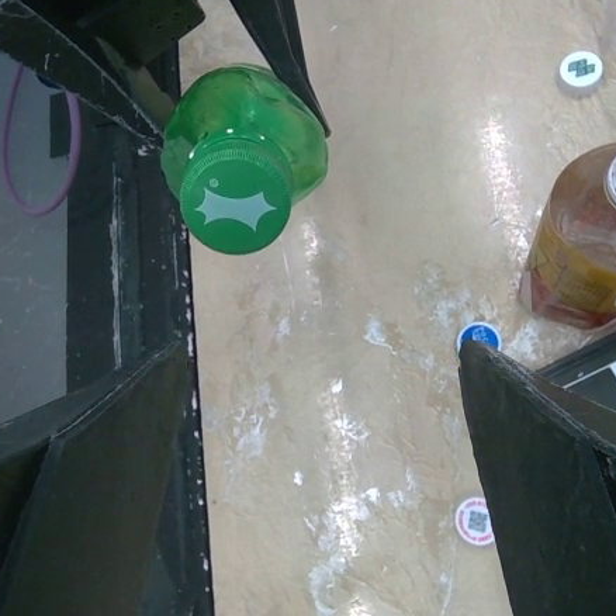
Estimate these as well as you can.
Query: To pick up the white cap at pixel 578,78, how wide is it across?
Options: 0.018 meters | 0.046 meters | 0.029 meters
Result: 0.029 meters
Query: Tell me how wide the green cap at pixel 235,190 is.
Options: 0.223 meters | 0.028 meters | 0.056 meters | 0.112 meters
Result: 0.028 meters
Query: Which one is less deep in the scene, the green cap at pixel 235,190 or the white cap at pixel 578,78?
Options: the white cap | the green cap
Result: the green cap
